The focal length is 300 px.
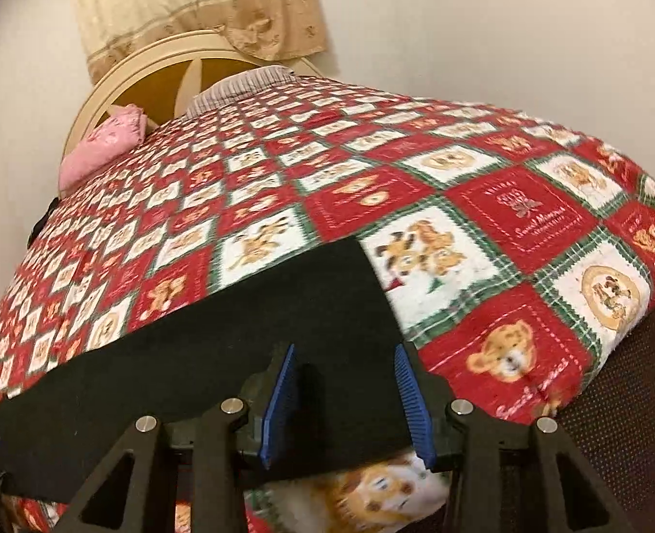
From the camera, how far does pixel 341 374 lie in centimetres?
13.7

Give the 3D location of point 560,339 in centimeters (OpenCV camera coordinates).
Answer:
(11.7, 3.6, 11.3)

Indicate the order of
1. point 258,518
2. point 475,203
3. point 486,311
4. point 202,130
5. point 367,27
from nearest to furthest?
point 258,518
point 486,311
point 475,203
point 202,130
point 367,27

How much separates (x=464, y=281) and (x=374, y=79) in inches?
79.45

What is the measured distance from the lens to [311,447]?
0.12m

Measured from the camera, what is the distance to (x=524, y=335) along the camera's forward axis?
0.12 metres

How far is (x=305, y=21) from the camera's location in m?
1.33

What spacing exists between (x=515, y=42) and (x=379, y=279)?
4.389 feet

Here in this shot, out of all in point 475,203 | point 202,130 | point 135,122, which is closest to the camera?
point 475,203

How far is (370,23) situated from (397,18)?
0.18 meters

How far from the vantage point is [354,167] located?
325mm

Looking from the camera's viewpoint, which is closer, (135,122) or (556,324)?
(556,324)

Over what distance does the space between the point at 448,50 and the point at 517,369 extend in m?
1.67

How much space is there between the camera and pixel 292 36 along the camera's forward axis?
137.4cm

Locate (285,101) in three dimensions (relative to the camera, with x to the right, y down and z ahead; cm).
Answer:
(-15.3, -57.4, 92.3)

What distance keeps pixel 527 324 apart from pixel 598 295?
0.06 m

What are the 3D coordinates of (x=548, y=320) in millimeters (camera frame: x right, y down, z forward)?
(115, 28, 123)

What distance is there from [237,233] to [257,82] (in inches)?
53.56

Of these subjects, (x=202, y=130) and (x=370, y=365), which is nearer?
(x=370, y=365)

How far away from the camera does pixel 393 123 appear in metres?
0.48

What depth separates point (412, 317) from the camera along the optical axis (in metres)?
0.15

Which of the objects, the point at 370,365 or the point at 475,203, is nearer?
the point at 370,365

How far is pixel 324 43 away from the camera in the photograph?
1459mm
